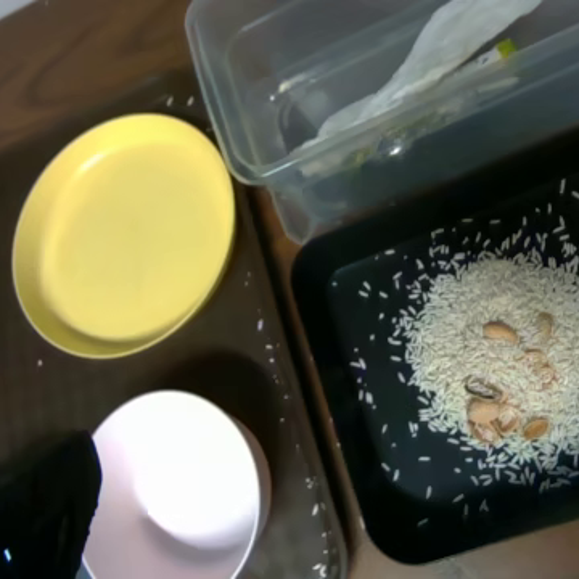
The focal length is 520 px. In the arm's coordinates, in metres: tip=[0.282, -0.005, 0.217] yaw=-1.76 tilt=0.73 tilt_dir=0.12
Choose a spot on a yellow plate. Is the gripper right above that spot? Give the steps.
Yellow plate: at (126, 222)
Where the gripper would land: (451, 445)
Error right in the picture: about -0.235 m
Error up in the picture: about 0.157 m
Picture right, in the arm's axes = (cos(yaw), sin(yaw)) = (cos(-1.76), sin(-1.76)) = (-0.188, -0.982)
Picture up, in the arm's axes = (-sin(yaw), cos(yaw)) = (0.982, -0.188)
Move = error right * picture right + error up * picture up = -0.235 * (-0.188, -0.982) + 0.157 * (0.982, -0.188) = (0.198, 0.201) m
Goal = tip + move = (0.282, -0.005) + (0.198, 0.201) = (0.480, 0.196) m
Length of the move = sqrt(0.198^2 + 0.201^2) = 0.282 m
Lined up (within 0.02 m)? 0.282 >= 0.02, so no
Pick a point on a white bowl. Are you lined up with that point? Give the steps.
White bowl: at (180, 517)
Where the gripper would land: (451, 445)
Error right in the picture: about -0.171 m
Error up in the picture: about -0.048 m
Picture right, in the arm's axes = (cos(yaw), sin(yaw)) = (cos(-1.76), sin(-1.76)) = (-0.188, -0.982)
Picture up, in the arm's axes = (-sin(yaw), cos(yaw)) = (0.982, -0.188)
Move = error right * picture right + error up * picture up = -0.171 * (-0.188, -0.982) + (-0.048) * (0.982, -0.188) = (-0.015, 0.177) m
Goal = tip + move = (0.282, -0.005) + (-0.015, 0.177) = (0.267, 0.172) m
Length of the move = sqrt((-0.015)^2 + 0.177^2) = 0.178 m
Lined up (within 0.02 m)? 0.178 >= 0.02, so no
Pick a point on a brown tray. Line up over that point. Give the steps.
Brown tray: at (5, 393)
Where the gripper would land: (451, 445)
Error right in the picture: about -0.326 m
Error up in the picture: about 0.030 m
Picture right, in the arm's axes = (cos(yaw), sin(yaw)) = (cos(-1.76), sin(-1.76)) = (-0.188, -0.982)
Picture up, in the arm's axes = (-sin(yaw), cos(yaw)) = (0.982, -0.188)
Move = error right * picture right + error up * picture up = -0.326 * (-0.188, -0.982) + 0.030 * (0.982, -0.188) = (0.091, 0.314) m
Goal = tip + move = (0.282, -0.005) + (0.091, 0.314) = (0.373, 0.309) m
Length of the move = sqrt(0.091^2 + 0.314^2) = 0.327 m
Lined up before moving (within 0.02 m)? 0.327 >= 0.02, so no
